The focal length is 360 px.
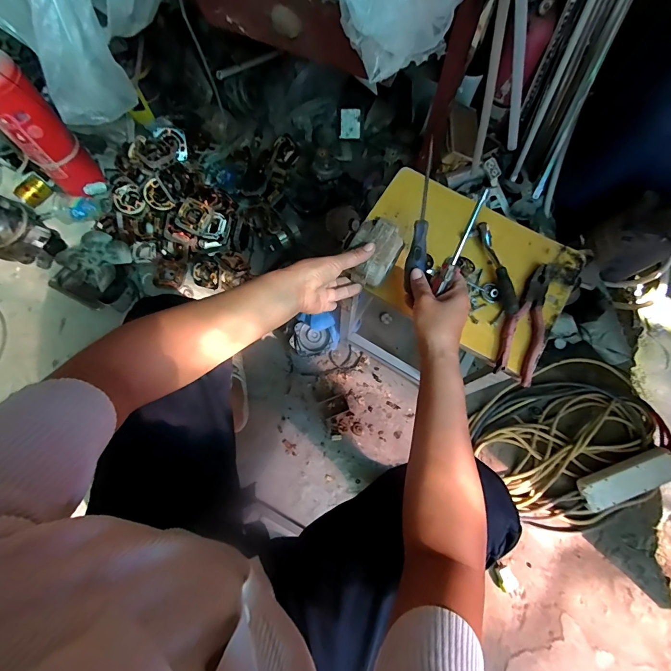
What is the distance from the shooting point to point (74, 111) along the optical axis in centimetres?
62.1

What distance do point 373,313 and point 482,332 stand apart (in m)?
0.490

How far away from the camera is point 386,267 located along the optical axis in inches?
19.31

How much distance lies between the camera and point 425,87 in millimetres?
1033

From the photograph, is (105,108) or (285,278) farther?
(105,108)

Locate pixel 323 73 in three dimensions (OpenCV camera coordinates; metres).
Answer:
(-0.036, -0.776, 1.072)

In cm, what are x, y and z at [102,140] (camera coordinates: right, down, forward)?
(-72.8, -61.0, 113.3)

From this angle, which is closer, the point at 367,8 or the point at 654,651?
the point at 367,8

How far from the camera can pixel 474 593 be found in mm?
327

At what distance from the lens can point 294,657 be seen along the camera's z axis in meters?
0.268

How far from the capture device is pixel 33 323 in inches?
39.16

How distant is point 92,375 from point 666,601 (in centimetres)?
120.4

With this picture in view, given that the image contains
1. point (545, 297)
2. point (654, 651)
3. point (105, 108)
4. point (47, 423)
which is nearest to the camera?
point (47, 423)

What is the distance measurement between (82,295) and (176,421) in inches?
27.64

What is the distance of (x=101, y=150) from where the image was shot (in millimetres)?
1147

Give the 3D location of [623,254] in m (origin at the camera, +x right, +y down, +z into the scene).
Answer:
(0.724, -0.203, 0.912)

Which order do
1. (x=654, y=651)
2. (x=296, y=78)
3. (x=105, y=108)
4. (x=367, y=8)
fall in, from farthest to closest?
(x=296, y=78) > (x=654, y=651) > (x=105, y=108) > (x=367, y=8)

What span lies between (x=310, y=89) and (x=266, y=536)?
1.182 meters

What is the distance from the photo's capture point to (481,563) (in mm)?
345

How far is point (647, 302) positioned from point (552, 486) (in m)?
0.600

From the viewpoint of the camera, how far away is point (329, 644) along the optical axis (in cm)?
39.6

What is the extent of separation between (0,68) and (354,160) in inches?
33.63

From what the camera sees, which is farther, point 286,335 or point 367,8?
point 286,335
